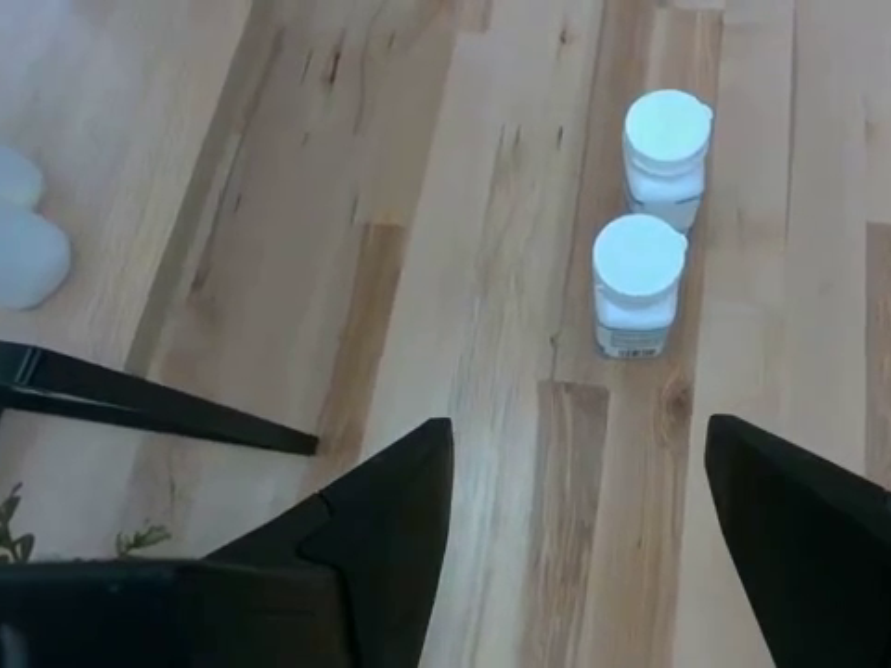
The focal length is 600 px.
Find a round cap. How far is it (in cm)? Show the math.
Location: (639, 249)
Edges: (597, 236), (679, 276)
Size in pixels = √((679 - 597)² + (276 - 236)²) = 91 px
Real size ≈ 3.8 cm
Distance = focal length · real size / size in pixels = 600 · 3.8 / 91 = 25.1 cm
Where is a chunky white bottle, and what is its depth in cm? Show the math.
Location: (669, 117)
Edges: (624, 154), (703, 164)
Size in pixels = √((703 - 624)² + (164 - 154)²) = 80 px
Real size ≈ 3.7 cm
Distance = focal length · real size / size in pixels = 600 · 3.7 / 80 = 27.8 cm
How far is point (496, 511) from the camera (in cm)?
30.9
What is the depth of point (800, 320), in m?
0.32
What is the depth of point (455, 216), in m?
0.36
